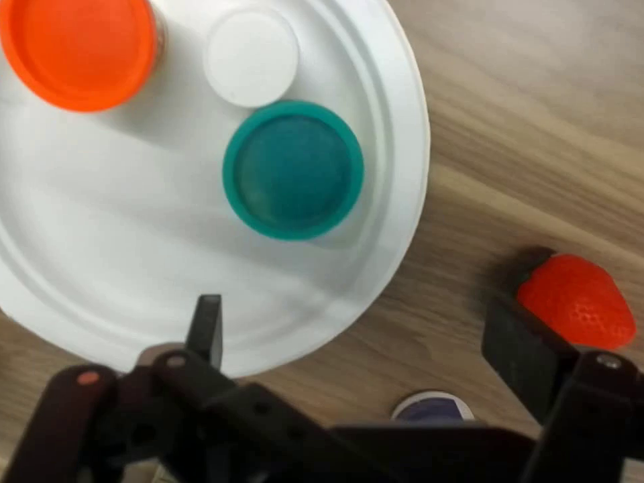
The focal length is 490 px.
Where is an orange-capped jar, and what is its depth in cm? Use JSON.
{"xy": [80, 51], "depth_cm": 16.5}
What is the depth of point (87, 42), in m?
0.163
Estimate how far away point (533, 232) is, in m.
0.237
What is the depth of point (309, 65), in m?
0.208
